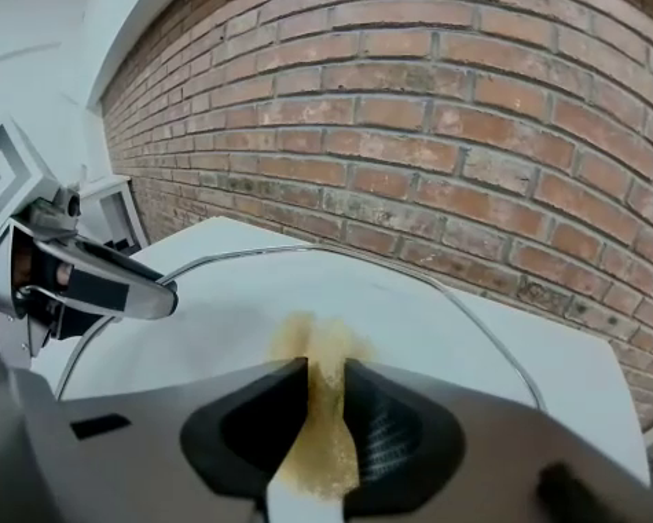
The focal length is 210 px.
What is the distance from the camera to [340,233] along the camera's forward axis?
1.491 feet

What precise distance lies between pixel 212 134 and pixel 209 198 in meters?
0.224

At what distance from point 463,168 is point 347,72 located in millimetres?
258

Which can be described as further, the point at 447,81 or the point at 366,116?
the point at 366,116

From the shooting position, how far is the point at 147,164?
0.815 metres

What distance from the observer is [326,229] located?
467 mm

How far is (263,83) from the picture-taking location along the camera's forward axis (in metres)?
0.363

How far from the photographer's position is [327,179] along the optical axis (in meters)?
0.407

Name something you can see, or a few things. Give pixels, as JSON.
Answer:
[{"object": "yellow sponge", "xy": [319, 348]}]

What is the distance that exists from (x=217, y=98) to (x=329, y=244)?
0.503m

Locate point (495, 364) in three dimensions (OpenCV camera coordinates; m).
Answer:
(0.181, 0.110, 0.174)

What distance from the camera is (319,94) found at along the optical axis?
0.327 meters

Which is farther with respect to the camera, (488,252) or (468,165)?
(488,252)

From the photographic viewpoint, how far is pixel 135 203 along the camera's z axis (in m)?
1.177

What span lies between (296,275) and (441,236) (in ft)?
0.876

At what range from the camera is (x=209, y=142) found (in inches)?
20.62

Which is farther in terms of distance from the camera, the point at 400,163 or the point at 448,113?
the point at 400,163

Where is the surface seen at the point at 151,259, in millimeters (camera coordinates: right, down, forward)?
(-306, -3, 301)
